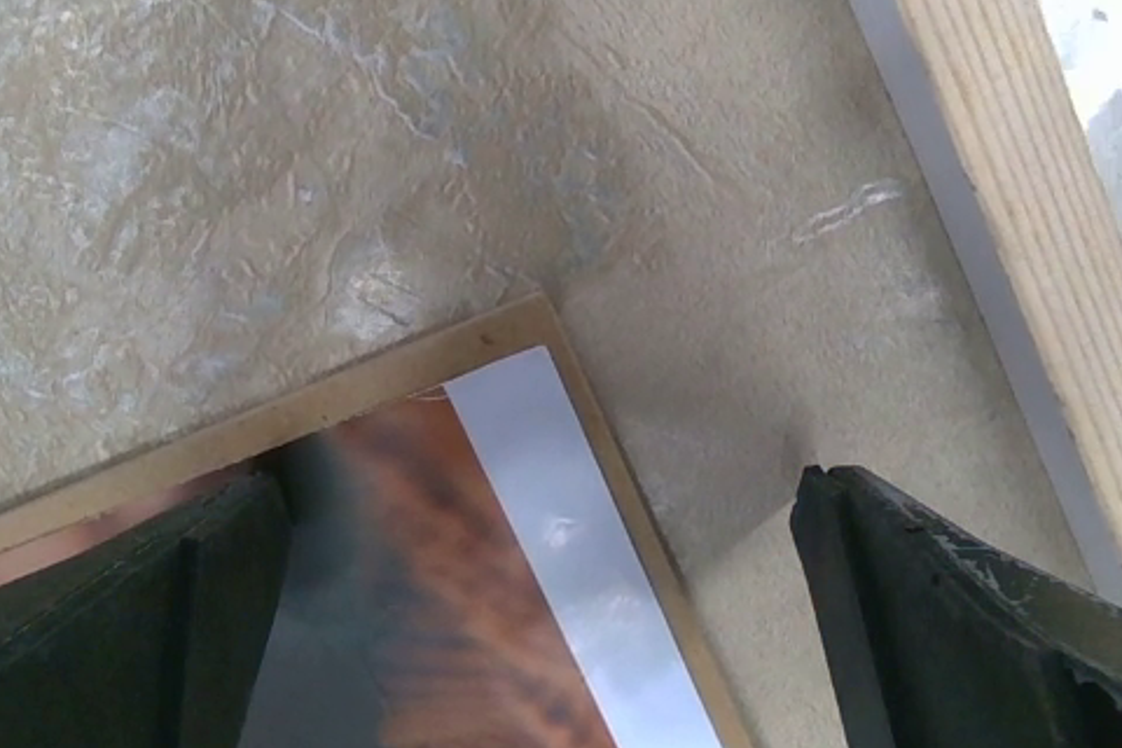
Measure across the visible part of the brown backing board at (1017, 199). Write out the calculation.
Real size ≈ 2.1 cm
Opposite edges: (948, 229), (1092, 168)
Size in the image = √((1092 − 948)² + (229 − 168)²) = 156 px
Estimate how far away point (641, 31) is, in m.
0.133
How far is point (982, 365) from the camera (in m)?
0.152
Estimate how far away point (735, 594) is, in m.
0.165
